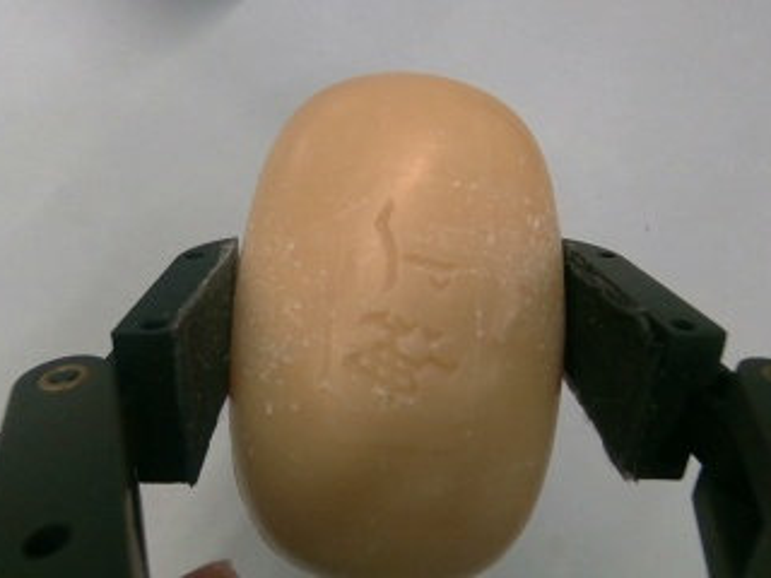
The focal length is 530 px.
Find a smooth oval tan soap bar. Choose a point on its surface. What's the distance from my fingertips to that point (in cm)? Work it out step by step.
Where the fingertips would meet: pixel (384, 266), depth ≈ 10.8 cm
Smooth oval tan soap bar: pixel (393, 362), depth ≈ 7.5 cm
Ahead = object depth − fingertip depth = 7.5 − 10.8 = -3.3 cm
Right of the fingertips ≈ 0.0 cm
Down from the fingertips ≈ 1.5 cm
Distance = √(ahead² + right² + down²) = √((-3.3)² + 0.0² + 1.5²) = 3.6 cm
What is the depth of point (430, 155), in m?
0.081
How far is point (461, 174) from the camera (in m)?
0.081
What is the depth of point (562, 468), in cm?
16.3
